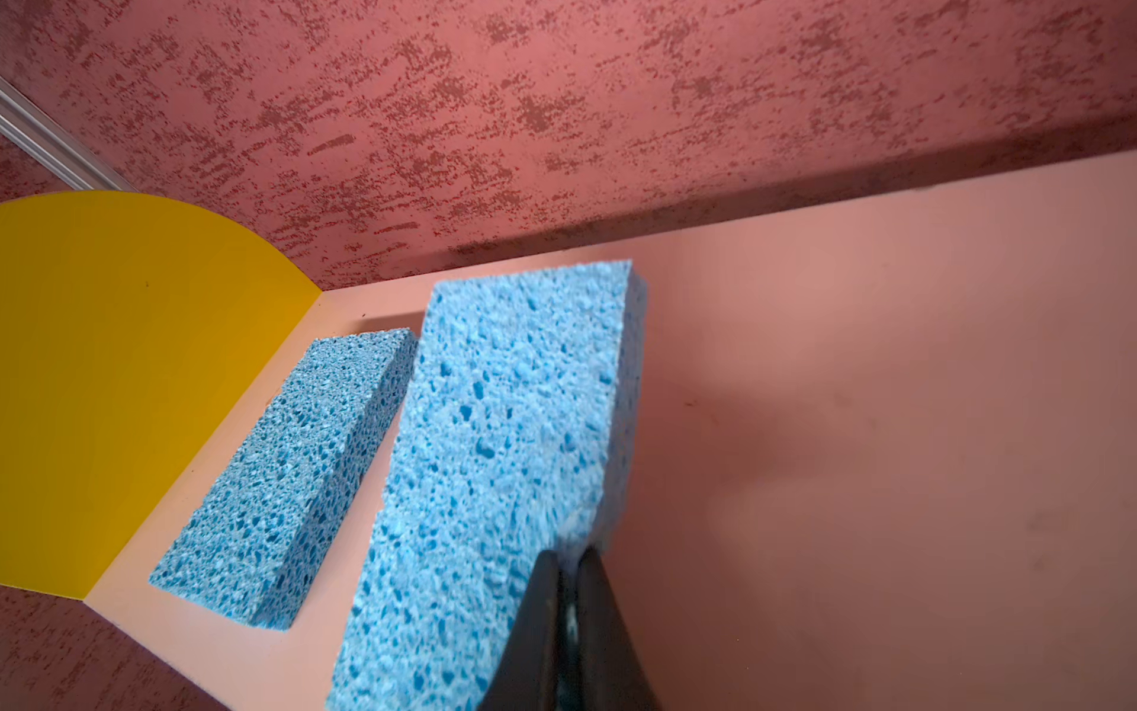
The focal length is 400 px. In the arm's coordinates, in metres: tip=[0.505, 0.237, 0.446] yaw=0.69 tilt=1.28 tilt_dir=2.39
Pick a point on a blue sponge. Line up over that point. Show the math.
Blue sponge: pixel (510, 431)
Spot straight below the gripper: (556, 573)
Gap right in the image: about -0.002 m
Gap up in the image: about 0.023 m
Image right, in the arm's axes = (cos(yaw), sin(yaw)) = (cos(0.69), sin(0.69)) = (0.771, 0.637)
Image up, in the arm's axes = (-sin(yaw), cos(yaw)) = (-0.637, 0.771)
Move = gap right * image right + gap up * image up = -0.002 * (0.771, 0.637) + 0.023 * (-0.637, 0.771) = (-0.016, 0.016) m
Target = tip + move = (0.505, 0.237) + (-0.016, 0.016) = (0.489, 0.253) m
Length of the move = sqrt((-0.016)^2 + 0.016^2) = 0.023 m
Lined up before moving (within 0.02 m)? 0.023 >= 0.02, so no
